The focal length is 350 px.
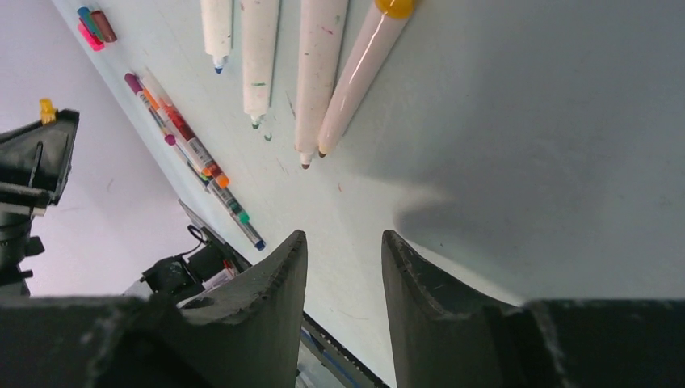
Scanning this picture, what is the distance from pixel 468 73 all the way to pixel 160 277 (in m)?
0.70

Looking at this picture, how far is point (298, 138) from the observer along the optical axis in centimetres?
14.8

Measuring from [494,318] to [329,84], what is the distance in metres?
0.10

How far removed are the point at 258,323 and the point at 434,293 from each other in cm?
3.9

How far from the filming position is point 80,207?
820mm

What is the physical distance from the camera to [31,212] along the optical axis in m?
0.36

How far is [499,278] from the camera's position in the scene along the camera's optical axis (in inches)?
4.60

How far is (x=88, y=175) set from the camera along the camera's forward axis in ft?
2.67

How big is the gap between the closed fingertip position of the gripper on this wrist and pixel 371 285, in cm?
7.4

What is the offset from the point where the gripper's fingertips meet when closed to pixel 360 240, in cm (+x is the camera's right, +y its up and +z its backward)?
(0.9, -0.7, -3.6)

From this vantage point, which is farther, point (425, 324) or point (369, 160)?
point (369, 160)

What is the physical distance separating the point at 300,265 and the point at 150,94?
335mm

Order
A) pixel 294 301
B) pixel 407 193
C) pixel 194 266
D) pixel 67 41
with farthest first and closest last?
pixel 67 41 → pixel 194 266 → pixel 407 193 → pixel 294 301

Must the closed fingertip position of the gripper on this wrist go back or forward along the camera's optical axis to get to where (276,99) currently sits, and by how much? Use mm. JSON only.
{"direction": "forward", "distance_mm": 21}

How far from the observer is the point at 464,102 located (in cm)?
8.9

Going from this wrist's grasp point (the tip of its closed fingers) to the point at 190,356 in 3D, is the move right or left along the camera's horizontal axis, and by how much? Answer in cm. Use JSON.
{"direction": "left", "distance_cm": 2.0}

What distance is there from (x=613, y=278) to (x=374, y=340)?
212 mm

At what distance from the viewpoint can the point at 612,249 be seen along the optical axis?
81 mm

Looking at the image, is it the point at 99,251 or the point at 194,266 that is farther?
the point at 99,251

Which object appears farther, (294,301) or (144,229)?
(144,229)

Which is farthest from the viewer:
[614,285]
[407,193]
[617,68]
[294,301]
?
[407,193]

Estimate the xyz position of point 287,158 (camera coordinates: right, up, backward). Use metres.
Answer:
(-0.033, 0.021, -0.200)

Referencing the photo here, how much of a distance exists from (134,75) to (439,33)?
0.46 m

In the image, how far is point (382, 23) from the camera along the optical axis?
85 millimetres

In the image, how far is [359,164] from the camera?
14.5 centimetres

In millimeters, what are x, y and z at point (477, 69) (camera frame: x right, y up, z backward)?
(31, 29, -82)

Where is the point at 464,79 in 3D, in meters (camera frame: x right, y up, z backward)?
(0.029, 0.028, -0.086)
